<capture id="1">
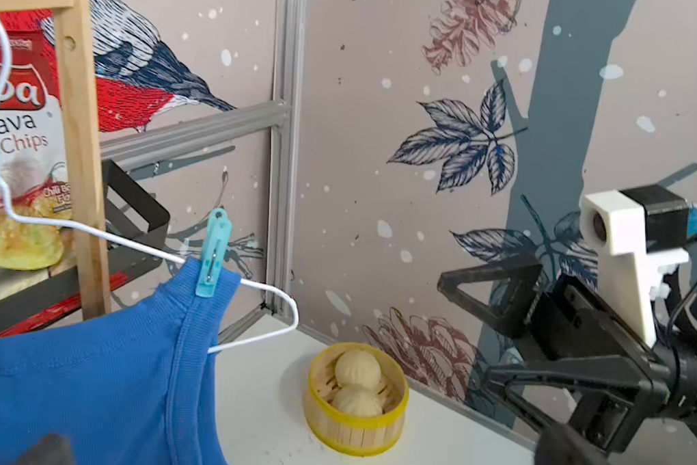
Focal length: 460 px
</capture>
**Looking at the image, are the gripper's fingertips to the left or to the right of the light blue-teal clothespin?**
right

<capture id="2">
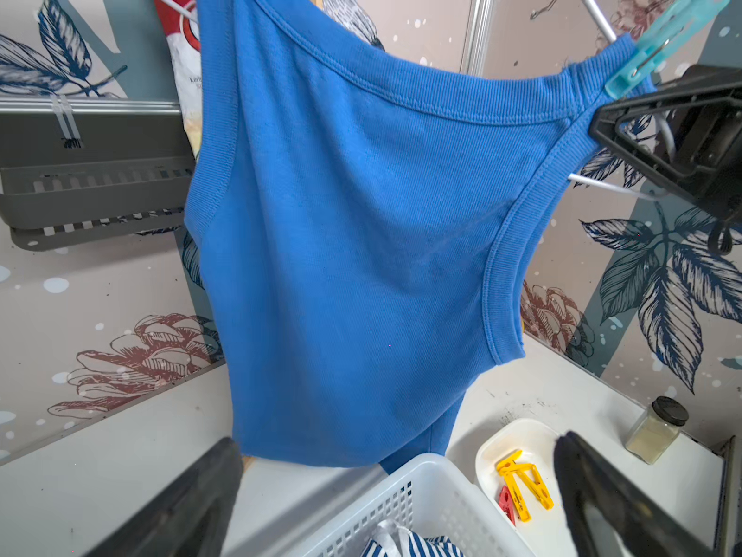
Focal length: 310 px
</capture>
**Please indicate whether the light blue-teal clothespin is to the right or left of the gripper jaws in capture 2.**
right

